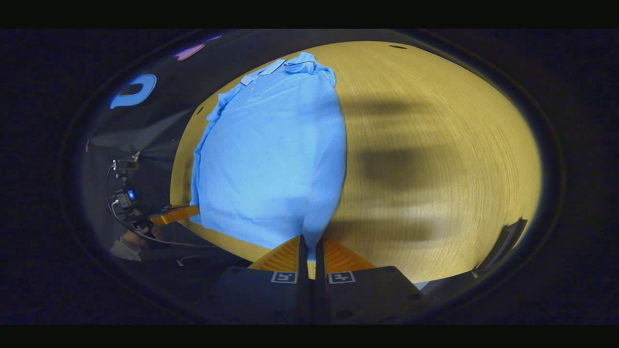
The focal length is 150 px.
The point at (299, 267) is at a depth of 3.5 in.
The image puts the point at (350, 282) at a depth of 2.5 in.
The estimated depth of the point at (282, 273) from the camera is 2.9 in.
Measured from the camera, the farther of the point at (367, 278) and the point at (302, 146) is the point at (302, 146).
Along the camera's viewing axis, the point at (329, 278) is 2.7 in out.
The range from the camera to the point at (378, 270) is 2.8 in.
